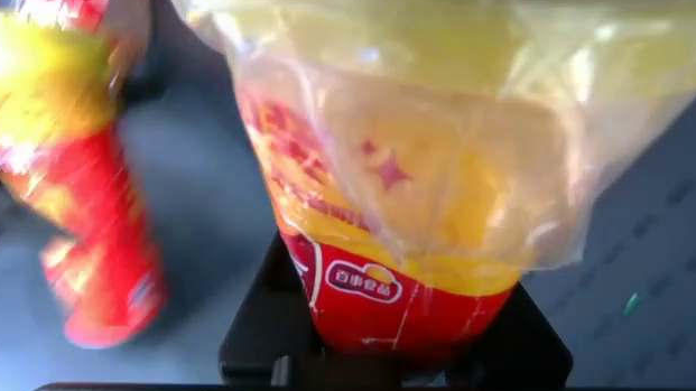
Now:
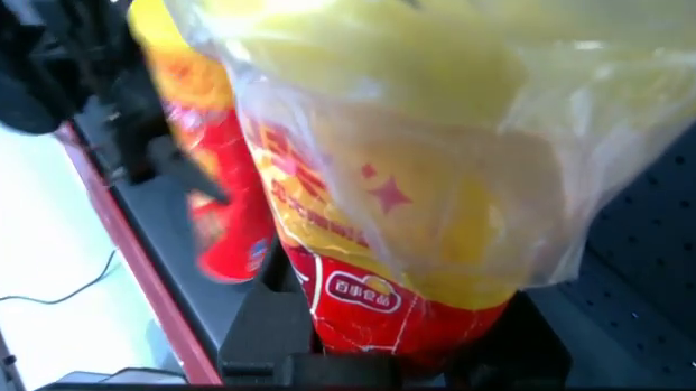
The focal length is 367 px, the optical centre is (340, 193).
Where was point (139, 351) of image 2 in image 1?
out of view
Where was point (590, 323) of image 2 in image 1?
out of view
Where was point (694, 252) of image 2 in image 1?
out of view
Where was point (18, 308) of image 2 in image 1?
out of view
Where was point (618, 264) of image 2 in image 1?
out of view
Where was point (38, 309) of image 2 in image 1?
out of view
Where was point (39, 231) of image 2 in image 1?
out of view
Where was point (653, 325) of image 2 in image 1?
out of view
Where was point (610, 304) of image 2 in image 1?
out of view
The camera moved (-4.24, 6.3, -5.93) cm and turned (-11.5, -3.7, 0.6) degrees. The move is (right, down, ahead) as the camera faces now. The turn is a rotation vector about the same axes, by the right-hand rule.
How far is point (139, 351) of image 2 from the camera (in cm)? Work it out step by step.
Match in image 1: out of view, so can't triangulate
Estimated depth ~ 126.8 cm
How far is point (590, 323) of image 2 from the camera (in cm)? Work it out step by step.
Match in image 1: out of view, so can't triangulate
Estimated depth ~ 36.8 cm
